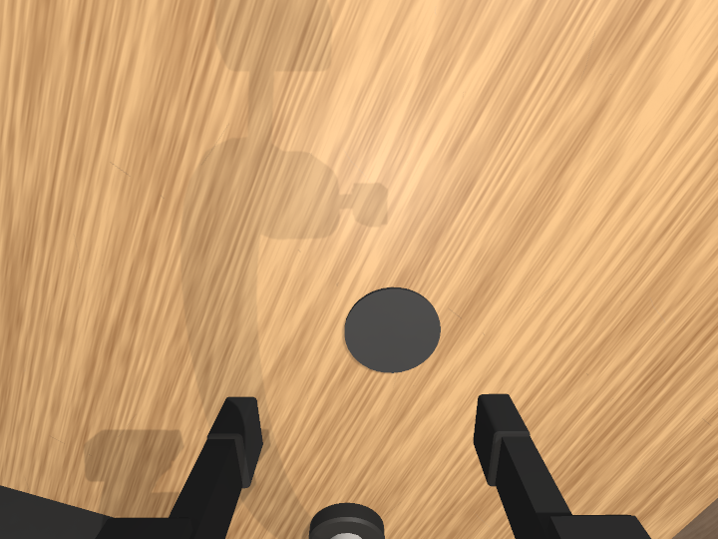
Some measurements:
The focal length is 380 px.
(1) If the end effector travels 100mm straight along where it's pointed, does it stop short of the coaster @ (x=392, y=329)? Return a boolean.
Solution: true
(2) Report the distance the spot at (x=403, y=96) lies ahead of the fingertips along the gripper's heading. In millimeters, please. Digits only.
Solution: 214
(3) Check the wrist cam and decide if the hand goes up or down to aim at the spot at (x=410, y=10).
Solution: up
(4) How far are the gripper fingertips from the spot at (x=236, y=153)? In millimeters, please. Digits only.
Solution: 245
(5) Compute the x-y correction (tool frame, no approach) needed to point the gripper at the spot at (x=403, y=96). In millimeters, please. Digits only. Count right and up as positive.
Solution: 29, 111
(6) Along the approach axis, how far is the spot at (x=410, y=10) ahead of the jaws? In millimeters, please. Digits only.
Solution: 213
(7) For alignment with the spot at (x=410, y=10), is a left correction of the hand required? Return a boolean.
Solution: false
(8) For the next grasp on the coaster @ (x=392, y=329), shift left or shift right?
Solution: right
